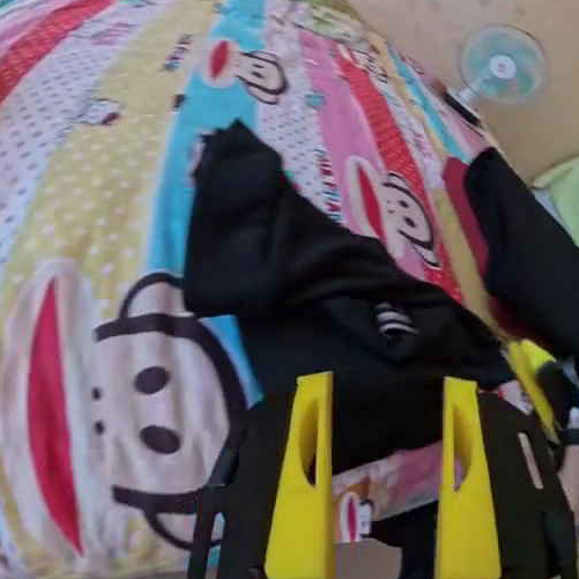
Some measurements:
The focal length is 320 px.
The camera's distance to the spot at (537,155) is greater than its distance to the spot at (124,236) by 1643 mm.
In terms of distance to the camera, between the spot at (512,121) and the spot at (176,320) the larger belongs to the spot at (512,121).
The spot at (435,206) sits 652 mm from the camera.
In this image, the depth of the spot at (172,166) is roughly 376 mm.
